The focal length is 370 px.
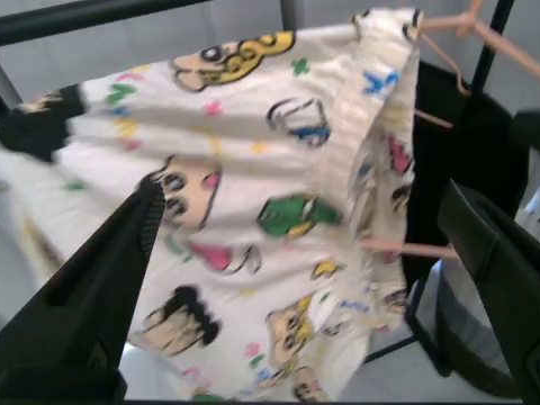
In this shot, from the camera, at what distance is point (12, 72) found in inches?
26.00

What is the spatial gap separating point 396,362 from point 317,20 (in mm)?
1017

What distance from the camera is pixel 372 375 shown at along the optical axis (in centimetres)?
113.1

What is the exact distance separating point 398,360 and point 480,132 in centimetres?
89.6

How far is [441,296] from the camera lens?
1.031m

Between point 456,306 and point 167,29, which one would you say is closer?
point 167,29

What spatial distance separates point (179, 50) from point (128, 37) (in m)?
0.093

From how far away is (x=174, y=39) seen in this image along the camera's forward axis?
2.298 ft

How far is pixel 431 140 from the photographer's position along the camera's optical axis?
562 mm

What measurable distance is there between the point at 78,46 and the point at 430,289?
1114mm

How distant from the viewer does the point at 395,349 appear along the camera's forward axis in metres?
1.178

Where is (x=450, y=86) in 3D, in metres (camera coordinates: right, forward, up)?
(0.252, 0.504, 0.162)

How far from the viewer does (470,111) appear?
0.499 meters

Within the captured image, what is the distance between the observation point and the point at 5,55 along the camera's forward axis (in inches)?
25.19

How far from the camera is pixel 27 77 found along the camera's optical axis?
67.0cm

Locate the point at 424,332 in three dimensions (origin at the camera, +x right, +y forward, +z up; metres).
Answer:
(0.495, 1.155, -0.416)

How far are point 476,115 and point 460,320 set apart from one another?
0.668 m

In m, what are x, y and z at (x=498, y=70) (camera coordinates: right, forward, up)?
(0.595, 0.934, 0.344)

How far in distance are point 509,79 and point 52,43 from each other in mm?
1075
